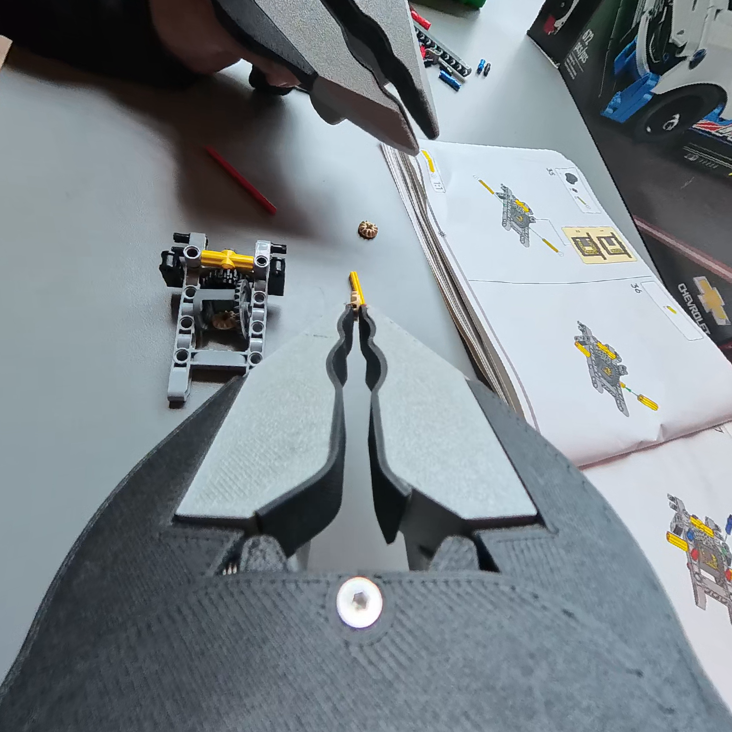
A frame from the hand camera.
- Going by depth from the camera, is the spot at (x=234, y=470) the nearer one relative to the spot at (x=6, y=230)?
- Yes
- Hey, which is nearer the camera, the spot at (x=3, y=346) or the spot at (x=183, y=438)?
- The spot at (x=183, y=438)
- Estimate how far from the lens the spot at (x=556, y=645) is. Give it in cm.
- 5 cm
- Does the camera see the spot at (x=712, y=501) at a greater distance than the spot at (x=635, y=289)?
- No
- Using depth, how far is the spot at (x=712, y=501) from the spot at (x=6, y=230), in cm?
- 41 cm
